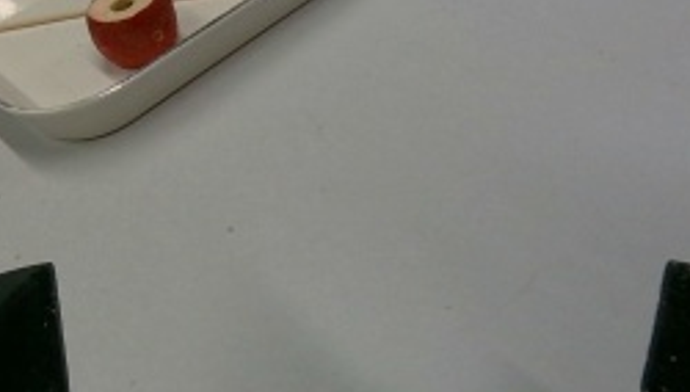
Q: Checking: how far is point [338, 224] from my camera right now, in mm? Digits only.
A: 158
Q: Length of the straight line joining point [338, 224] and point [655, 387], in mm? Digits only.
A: 86
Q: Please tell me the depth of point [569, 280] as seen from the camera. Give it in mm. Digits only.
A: 140
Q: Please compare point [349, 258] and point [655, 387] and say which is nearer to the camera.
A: point [655, 387]
